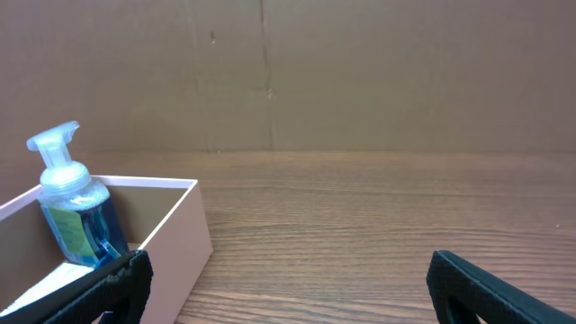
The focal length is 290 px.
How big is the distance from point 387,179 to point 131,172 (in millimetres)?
491

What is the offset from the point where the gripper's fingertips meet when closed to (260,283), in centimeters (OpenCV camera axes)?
(-2.7, 10.0, 22.5)

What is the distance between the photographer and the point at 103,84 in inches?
24.47

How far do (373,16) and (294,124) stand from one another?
24.6cm

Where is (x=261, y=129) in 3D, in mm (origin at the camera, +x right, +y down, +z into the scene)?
(-51, -68, 627)

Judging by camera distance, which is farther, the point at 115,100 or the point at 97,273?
the point at 115,100

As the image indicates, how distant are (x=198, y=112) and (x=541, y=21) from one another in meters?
0.645

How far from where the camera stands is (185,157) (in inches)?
25.20

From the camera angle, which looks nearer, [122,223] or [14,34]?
[122,223]

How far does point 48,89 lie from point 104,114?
0.432 ft

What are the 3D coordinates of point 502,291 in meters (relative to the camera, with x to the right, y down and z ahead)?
(0.049, 0.029, 0.065)

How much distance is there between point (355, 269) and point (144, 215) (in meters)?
0.263

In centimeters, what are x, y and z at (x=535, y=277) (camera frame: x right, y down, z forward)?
(26.8, 12.5, 30.9)

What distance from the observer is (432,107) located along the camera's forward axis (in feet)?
1.863

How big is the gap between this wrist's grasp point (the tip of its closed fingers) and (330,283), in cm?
24.8

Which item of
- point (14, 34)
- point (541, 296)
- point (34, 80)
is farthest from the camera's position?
point (34, 80)

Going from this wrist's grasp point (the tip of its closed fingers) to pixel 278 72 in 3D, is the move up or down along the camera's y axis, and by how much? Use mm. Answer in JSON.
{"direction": "up", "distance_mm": 208}

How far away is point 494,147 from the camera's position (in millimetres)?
588

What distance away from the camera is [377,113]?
586 millimetres

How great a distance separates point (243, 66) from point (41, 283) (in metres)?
0.452

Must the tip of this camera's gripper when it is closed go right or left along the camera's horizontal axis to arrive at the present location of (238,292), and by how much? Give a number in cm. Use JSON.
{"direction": "left", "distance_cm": 4.9}

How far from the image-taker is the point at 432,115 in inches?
22.64

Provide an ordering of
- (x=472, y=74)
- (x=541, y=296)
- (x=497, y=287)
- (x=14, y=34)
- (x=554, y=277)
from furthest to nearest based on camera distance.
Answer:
(x=14, y=34)
(x=472, y=74)
(x=554, y=277)
(x=541, y=296)
(x=497, y=287)

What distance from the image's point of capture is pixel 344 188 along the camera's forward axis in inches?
19.31

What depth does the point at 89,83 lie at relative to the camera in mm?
624

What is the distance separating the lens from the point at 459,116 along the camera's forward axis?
57.0cm
